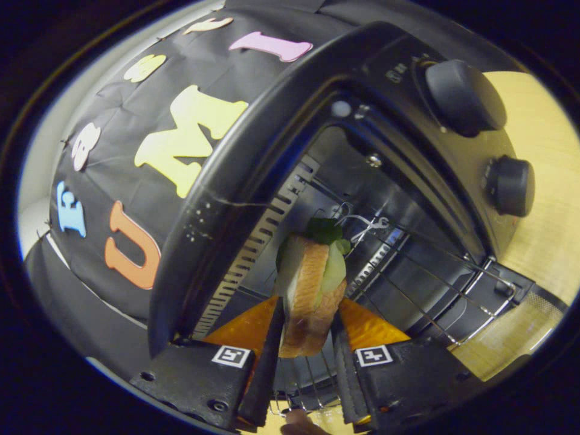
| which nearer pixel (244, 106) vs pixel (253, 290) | Pixel (253, 290) |
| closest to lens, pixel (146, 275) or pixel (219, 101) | Pixel (219, 101) |
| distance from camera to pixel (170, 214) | 0.53 m |
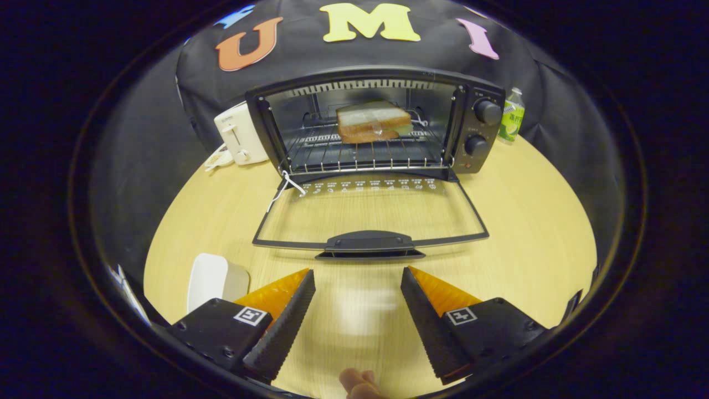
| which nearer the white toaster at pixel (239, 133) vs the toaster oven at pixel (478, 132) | The toaster oven |
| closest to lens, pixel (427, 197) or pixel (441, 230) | Pixel (441, 230) |
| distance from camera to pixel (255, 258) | 0.20 m |
